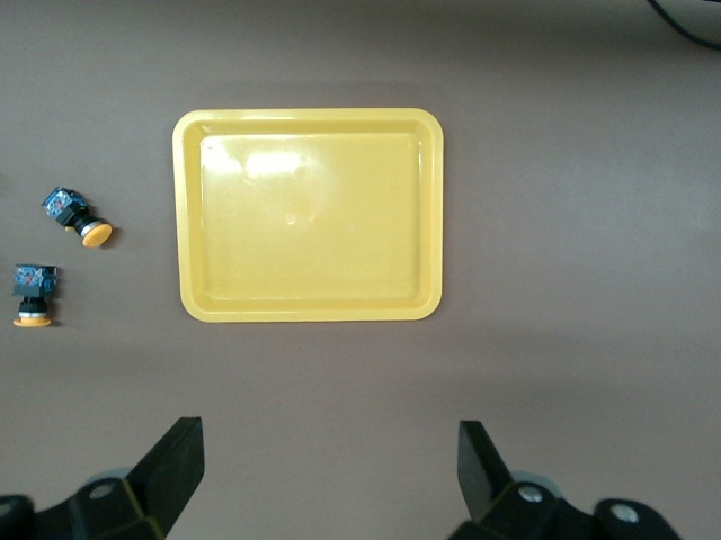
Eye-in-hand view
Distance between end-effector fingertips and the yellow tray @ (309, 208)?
~43.7 centimeters
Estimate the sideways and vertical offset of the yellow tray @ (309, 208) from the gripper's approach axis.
left 5.6 centimeters and up 9.4 centimeters
